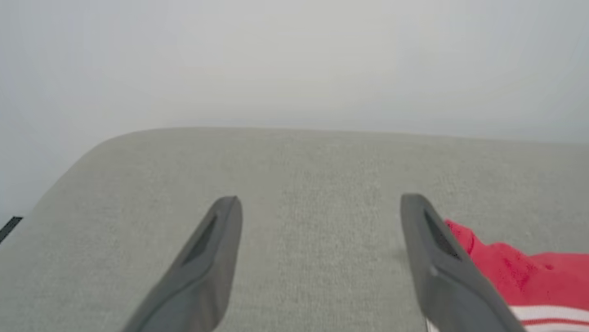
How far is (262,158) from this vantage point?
403 mm

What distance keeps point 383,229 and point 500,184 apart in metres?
0.118

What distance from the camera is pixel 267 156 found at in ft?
1.326

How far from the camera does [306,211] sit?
337 millimetres

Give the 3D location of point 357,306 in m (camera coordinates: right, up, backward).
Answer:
(0.041, -0.092, -0.266)

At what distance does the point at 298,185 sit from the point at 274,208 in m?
0.035

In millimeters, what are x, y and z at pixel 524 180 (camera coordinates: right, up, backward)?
(203, -13, -341)

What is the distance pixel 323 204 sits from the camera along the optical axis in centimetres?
34.3

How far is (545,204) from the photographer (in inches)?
12.45

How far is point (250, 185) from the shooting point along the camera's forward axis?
1.223ft

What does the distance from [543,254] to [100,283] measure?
12.63 inches

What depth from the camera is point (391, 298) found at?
26.8cm

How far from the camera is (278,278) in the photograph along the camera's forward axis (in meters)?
0.289

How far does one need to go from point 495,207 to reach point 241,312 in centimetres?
21.4

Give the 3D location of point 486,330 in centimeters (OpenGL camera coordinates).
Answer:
(2.9, -2.5, -6.0)

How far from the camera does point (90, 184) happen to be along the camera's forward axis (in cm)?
40.0

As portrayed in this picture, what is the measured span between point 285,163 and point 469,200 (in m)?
0.171
